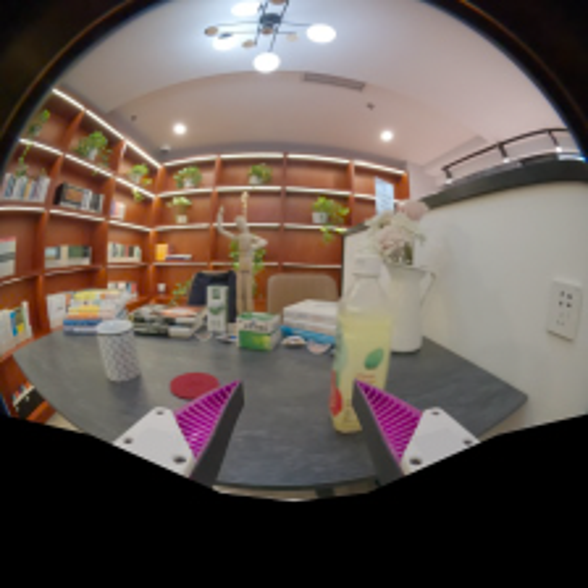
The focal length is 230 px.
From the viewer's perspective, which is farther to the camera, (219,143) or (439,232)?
(219,143)

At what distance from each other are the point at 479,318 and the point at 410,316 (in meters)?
0.176

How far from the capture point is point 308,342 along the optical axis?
58.5cm

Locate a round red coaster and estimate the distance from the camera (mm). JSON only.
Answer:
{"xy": [198, 387], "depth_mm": 329}

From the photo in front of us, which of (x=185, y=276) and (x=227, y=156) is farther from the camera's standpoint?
(x=185, y=276)

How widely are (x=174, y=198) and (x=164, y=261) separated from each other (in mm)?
802

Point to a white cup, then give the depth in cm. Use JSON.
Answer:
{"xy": [119, 350], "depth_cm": 28.9}

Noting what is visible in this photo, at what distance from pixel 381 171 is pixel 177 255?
109.78 inches

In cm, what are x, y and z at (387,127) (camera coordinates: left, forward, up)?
(-91.6, 169.3, 165.3)

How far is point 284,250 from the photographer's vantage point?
264.5 cm

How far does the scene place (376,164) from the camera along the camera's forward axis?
2417 mm

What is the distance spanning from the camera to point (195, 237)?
2581mm

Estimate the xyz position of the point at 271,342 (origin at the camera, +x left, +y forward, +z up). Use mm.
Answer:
(56, 528, -117)

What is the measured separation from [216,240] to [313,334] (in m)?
2.339

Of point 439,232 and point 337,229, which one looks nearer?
point 439,232

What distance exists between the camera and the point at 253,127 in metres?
1.938

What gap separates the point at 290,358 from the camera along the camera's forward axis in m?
0.491

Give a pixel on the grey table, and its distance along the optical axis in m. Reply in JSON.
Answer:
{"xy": [276, 421], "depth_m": 0.268}

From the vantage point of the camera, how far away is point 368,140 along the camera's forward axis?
6.705 feet

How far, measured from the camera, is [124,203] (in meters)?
1.960

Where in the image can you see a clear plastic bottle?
[360, 358]
